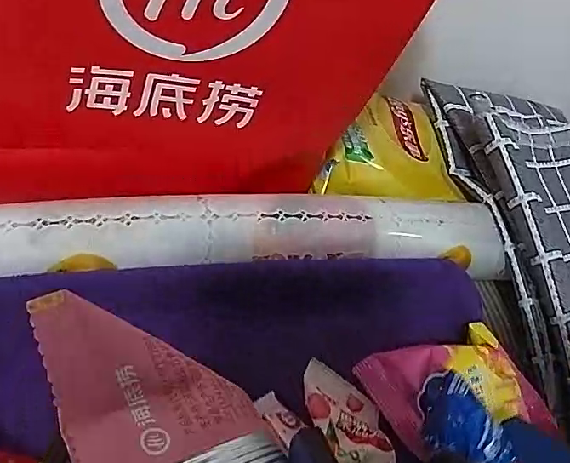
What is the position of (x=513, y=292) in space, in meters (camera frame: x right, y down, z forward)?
(0.195, 0.045, 0.414)

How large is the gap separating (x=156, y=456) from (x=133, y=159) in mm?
201

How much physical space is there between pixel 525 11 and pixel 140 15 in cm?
38.2

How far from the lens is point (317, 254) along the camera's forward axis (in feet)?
0.952

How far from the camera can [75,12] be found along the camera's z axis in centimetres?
19.4

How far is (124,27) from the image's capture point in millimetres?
208

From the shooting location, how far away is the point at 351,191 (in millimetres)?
349

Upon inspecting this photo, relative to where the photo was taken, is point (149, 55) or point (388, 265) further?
point (388, 265)

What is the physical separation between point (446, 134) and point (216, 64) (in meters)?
0.247

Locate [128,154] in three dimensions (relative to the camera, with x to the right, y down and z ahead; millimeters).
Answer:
(-80, -42, 265)

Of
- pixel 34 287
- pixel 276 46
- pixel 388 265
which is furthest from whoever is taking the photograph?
pixel 388 265

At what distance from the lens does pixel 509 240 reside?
0.371 m

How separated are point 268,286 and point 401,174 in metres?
0.157

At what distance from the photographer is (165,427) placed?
9.8 cm

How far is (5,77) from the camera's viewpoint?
8.05 inches

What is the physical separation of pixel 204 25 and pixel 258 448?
18.2cm

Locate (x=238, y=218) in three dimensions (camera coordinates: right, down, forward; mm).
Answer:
(-23, -7, 263)

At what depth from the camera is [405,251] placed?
1.059 feet

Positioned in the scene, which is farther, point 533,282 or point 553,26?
point 553,26

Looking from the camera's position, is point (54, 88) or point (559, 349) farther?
point (559, 349)

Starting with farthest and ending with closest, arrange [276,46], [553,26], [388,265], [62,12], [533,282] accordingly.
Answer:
1. [553,26]
2. [533,282]
3. [388,265]
4. [276,46]
5. [62,12]

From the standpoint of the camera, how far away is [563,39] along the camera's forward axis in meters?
0.470

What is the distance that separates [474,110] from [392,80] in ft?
0.325
